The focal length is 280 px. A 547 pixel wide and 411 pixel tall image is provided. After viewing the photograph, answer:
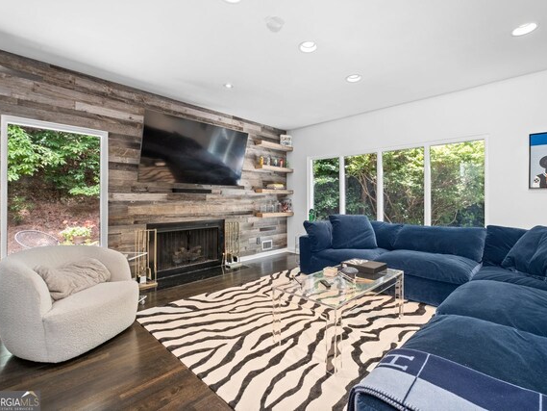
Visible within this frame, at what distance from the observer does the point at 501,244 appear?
274 centimetres

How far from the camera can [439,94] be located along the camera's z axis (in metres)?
3.80

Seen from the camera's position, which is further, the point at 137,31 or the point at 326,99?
the point at 326,99

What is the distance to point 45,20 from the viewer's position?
2.40 metres

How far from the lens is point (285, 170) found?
5.57 m

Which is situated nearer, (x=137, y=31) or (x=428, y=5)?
(x=428, y=5)

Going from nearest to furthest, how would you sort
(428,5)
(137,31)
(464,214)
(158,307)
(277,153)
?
(428,5) → (137,31) → (158,307) → (464,214) → (277,153)

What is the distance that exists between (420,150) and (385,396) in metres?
3.96

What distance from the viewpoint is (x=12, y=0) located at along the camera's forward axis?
7.07 ft

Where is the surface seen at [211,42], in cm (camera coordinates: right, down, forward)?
(-57, -151, 264)

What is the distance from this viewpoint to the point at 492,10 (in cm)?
208

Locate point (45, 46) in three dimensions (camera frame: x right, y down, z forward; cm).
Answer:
(-218, -152, 282)

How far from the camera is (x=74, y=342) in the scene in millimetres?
2009

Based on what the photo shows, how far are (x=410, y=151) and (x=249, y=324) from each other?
3431 mm

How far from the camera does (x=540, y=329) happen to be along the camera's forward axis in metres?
1.41

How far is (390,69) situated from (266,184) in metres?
3.07

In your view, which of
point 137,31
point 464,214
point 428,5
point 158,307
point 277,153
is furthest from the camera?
point 277,153

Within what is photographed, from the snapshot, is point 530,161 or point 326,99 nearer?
point 530,161

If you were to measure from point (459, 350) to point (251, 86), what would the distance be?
3432 mm

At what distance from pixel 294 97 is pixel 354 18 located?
70.0 inches

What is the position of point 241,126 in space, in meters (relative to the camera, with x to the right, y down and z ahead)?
(-0.56, -1.41, 5.07)

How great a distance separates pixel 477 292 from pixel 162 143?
373 centimetres

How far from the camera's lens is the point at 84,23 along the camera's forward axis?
241cm
